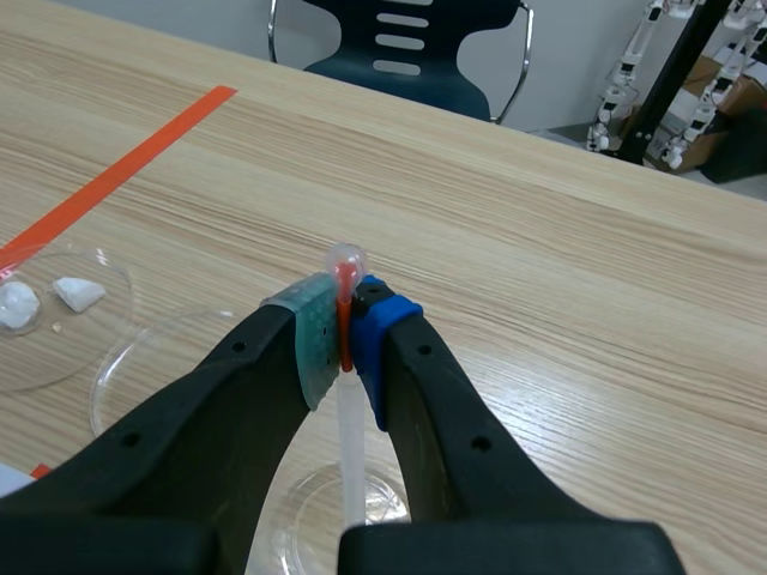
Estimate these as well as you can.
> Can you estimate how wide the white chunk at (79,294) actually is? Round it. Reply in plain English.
The estimated width of the white chunk at (79,294) is 0.02 m.
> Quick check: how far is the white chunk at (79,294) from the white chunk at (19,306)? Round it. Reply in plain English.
The white chunk at (19,306) lies at a distance from the white chunk at (79,294) of about 0.03 m.
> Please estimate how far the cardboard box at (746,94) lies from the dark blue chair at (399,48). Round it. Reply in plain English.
The actual distance between the cardboard box at (746,94) and the dark blue chair at (399,48) is close to 1.28 m.
